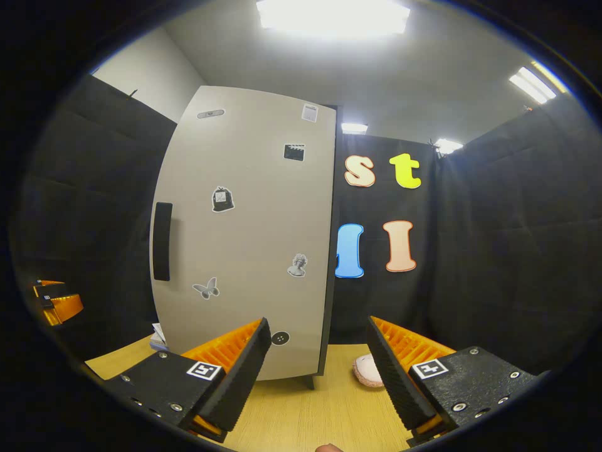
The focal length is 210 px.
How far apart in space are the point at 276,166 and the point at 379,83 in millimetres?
2435

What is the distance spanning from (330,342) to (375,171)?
1126mm

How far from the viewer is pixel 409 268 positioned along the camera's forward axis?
0.915 metres

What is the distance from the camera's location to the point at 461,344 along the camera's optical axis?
20.78 inches

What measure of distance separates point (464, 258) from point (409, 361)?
985 mm

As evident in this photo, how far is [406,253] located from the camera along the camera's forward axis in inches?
36.83

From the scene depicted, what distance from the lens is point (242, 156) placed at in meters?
0.359

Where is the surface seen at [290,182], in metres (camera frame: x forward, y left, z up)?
(0.382, 0.021, 0.095)

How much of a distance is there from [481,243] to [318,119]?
2.970ft

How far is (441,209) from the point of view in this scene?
0.958 metres

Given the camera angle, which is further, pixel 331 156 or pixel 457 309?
pixel 457 309

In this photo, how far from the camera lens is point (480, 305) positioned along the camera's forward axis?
539mm

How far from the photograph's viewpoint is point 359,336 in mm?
877

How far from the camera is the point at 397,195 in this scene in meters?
1.034

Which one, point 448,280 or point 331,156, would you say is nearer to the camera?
point 331,156

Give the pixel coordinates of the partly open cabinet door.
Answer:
(247, 233)

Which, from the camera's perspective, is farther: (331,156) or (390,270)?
(390,270)

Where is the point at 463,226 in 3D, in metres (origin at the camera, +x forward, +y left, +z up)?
(0.785, -0.831, 0.004)
